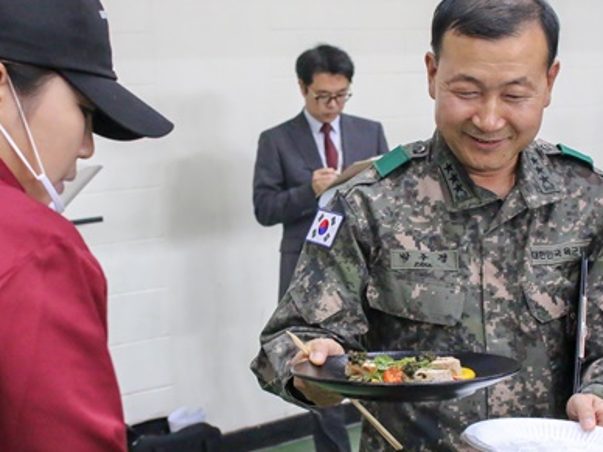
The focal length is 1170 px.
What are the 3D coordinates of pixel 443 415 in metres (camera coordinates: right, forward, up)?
(0.24, 1.94, -0.31)

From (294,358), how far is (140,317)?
10.1 feet

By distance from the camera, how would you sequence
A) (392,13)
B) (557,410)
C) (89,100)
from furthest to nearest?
(392,13) → (557,410) → (89,100)

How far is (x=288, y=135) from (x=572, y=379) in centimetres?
291

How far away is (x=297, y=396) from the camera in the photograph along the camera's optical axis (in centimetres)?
193

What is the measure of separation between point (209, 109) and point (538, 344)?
318cm

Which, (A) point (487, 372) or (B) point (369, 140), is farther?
(B) point (369, 140)

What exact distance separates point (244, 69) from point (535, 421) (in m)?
3.43

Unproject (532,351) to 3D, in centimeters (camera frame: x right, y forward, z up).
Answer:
(39, 196, -21)

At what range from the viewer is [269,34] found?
514 cm

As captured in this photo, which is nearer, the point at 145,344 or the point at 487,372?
the point at 487,372

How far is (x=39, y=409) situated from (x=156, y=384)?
3.86m

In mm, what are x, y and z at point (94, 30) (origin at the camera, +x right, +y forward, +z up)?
(-239, 1343, 225)

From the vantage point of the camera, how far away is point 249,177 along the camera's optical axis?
202 inches

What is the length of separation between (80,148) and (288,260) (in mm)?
3415

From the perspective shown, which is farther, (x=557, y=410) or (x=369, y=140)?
(x=369, y=140)

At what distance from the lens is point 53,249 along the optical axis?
1176 millimetres

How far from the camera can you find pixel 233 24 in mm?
5019

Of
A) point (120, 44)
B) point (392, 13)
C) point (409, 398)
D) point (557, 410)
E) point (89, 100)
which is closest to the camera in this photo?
point (89, 100)

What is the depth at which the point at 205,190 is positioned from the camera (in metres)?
5.01

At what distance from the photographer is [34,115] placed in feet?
4.30

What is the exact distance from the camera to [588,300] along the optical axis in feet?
6.43

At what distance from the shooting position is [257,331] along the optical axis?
5.28 m
